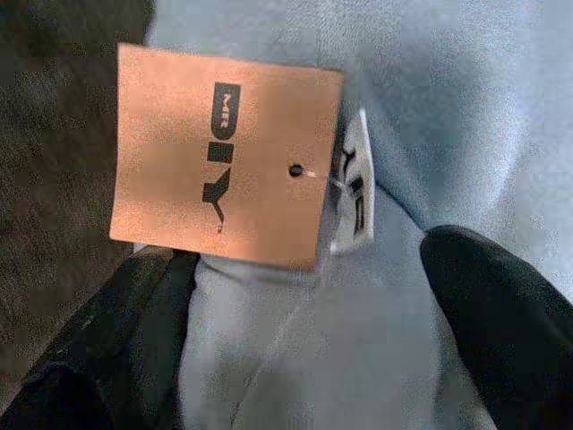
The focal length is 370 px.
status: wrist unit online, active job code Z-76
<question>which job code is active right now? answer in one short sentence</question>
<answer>the active job code is Z-76.</answer>
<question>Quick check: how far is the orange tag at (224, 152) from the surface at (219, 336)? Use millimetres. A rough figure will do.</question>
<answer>41 mm</answer>
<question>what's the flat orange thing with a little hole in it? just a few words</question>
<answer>a cardboard hang tag</answer>
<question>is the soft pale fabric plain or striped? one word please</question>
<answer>plain</answer>
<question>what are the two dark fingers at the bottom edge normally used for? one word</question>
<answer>gripping</answer>
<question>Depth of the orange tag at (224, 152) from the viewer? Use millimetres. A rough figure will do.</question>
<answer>80 mm</answer>
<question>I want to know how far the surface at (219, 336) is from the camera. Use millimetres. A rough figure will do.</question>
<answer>83 mm</answer>
